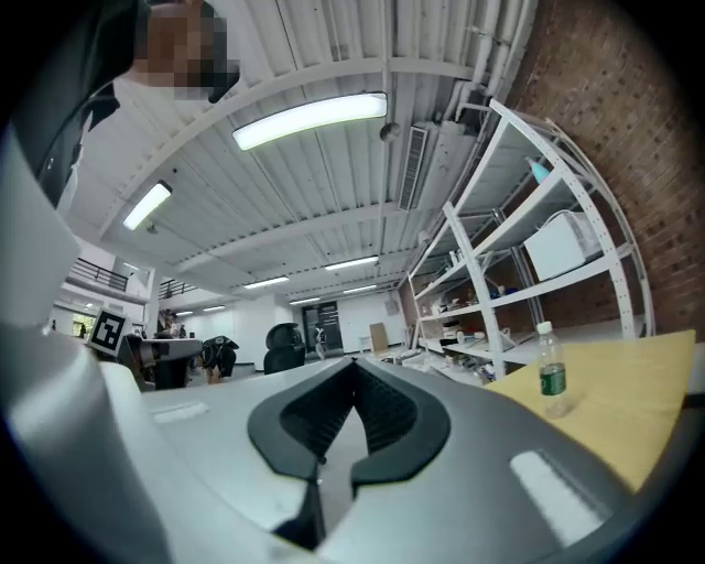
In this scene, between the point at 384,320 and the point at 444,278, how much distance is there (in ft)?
15.434

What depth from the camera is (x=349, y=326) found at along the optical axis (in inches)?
236.48

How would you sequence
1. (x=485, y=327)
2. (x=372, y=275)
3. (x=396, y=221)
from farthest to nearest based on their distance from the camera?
(x=372, y=275) → (x=396, y=221) → (x=485, y=327)

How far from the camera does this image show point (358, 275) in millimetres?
5532

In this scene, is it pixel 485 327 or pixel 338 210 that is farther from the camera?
pixel 338 210

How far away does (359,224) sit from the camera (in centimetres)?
293.3

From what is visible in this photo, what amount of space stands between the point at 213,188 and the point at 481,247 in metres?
2.888

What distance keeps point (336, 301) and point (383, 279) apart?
211.8 cm

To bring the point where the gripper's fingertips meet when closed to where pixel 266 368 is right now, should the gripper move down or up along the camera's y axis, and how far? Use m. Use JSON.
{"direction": "down", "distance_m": 0.431}

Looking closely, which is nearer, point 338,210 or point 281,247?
point 338,210

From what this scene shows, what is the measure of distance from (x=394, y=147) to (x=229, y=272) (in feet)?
14.132

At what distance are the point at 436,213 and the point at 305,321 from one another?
17.928ft

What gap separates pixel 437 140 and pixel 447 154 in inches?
8.69

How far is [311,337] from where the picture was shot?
19.156ft

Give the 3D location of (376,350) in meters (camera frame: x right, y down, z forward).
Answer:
(0.637, 2.679, 5.761)

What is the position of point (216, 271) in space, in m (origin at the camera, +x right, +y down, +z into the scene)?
(-3.441, -0.147, 3.302)

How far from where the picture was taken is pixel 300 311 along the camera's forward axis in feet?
19.978

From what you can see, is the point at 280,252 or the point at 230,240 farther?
the point at 280,252

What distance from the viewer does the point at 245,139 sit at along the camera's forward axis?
0.908 metres

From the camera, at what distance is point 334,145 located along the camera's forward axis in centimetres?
148.3

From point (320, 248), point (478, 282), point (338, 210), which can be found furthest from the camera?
point (320, 248)

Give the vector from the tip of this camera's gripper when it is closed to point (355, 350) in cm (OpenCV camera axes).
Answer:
(-11.9, 260.4, 562.1)

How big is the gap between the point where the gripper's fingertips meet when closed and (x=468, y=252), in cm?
148.2

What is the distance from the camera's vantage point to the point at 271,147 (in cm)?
132.5

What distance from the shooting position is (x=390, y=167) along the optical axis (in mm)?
1877

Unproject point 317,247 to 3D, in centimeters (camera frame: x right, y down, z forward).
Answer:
(-85.9, -63.8, 340.1)

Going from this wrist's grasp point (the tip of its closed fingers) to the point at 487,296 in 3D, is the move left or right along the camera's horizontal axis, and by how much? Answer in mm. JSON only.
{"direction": "right", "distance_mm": 999}
